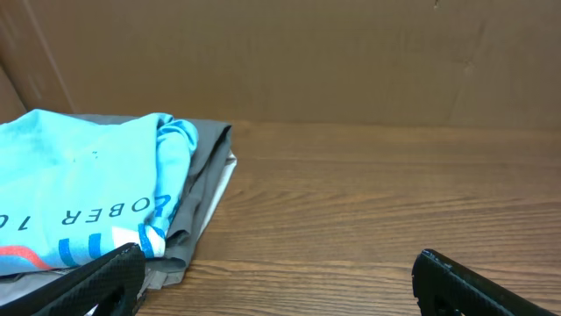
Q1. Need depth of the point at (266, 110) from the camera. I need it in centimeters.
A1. 59.9 centimeters

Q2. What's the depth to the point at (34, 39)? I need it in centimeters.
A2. 51.7 centimeters

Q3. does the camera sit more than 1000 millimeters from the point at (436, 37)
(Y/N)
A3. N

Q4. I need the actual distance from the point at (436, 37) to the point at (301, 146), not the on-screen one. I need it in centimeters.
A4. 32.1 centimeters

